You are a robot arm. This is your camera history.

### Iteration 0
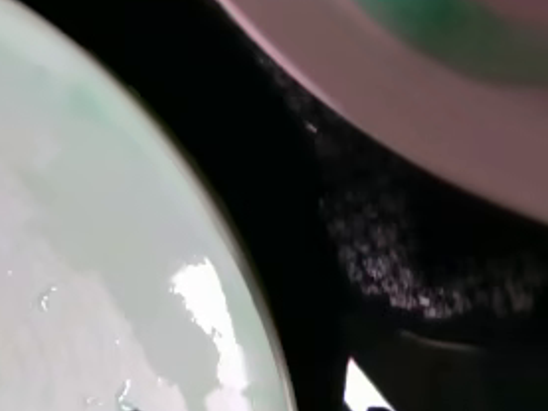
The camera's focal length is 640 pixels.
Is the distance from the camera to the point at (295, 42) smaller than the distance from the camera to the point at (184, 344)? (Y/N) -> Y
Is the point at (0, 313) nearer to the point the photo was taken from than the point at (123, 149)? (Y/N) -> N

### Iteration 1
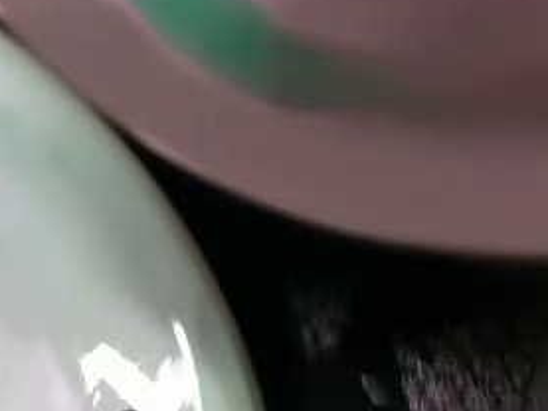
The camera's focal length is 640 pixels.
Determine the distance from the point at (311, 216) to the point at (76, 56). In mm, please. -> 45 mm
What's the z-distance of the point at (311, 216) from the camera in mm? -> 96 mm
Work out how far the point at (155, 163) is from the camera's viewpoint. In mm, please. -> 110 mm
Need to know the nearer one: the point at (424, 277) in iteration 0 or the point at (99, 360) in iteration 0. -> the point at (424, 277) in iteration 0

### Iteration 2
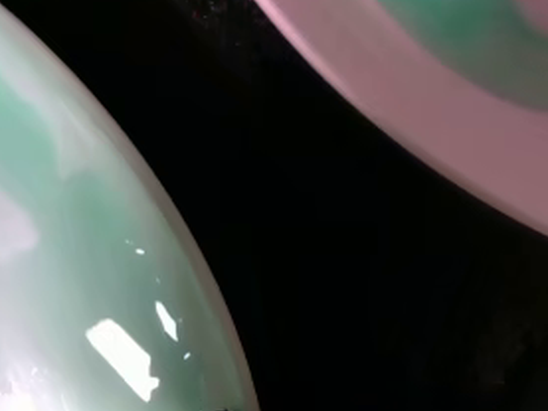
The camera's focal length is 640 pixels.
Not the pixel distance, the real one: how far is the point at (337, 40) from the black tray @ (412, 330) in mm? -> 44 mm
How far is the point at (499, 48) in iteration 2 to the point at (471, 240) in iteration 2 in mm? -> 27 mm
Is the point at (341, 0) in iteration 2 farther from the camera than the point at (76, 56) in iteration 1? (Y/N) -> N
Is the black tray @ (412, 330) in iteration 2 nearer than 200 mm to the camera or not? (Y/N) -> Y
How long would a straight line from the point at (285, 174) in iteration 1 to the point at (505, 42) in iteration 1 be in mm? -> 39 mm
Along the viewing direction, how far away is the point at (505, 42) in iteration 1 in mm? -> 99 mm
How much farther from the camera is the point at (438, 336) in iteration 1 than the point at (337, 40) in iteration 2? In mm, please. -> 29 mm
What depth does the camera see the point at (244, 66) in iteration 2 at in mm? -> 94 mm
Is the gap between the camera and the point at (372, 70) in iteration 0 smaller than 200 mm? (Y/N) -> Y
